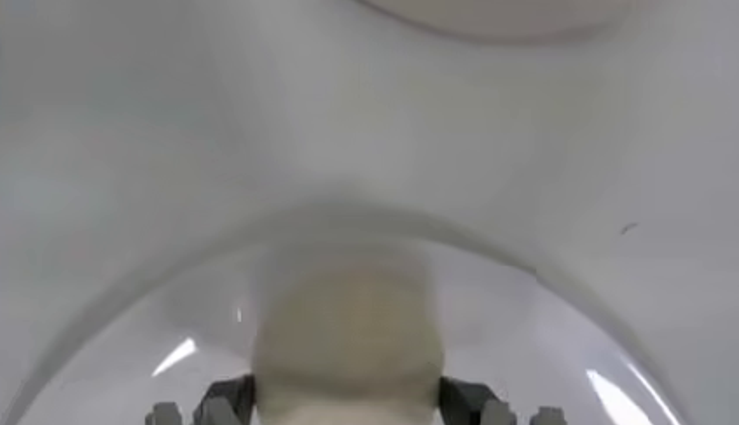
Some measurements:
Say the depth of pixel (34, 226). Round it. 27 centimeters.
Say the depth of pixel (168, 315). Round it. 24 centimeters.
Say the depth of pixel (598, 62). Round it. 33 centimeters.
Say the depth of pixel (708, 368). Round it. 28 centimeters.
